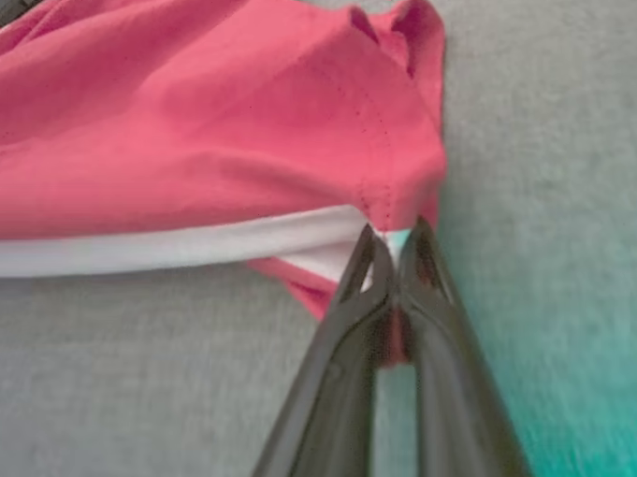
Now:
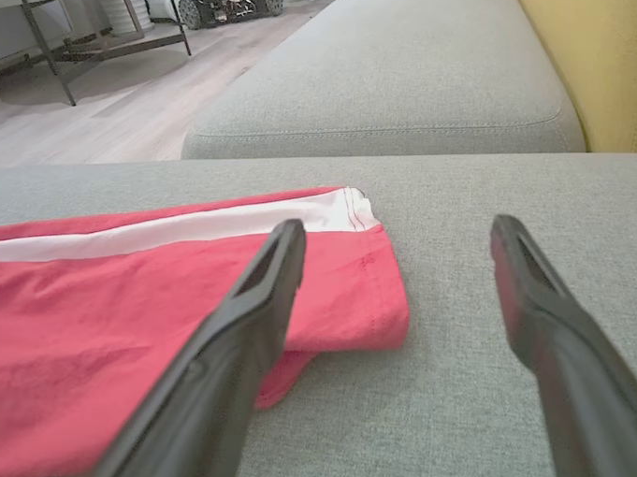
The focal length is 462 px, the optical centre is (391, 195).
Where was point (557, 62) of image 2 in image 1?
out of view
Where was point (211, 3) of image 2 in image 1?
out of view
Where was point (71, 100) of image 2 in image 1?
hidden
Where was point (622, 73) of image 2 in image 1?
out of view
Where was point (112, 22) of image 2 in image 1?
out of view
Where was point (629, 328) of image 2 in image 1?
out of view
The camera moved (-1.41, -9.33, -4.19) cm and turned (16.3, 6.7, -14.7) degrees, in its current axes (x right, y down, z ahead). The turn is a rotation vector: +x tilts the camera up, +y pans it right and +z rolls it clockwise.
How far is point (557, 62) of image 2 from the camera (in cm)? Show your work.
Same point in image 1: out of view, so can't triangulate
Depth by eye ≈ 78.3 cm
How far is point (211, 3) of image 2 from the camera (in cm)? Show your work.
Same point in image 1: out of view, so can't triangulate
Depth by eye ≈ 309.5 cm
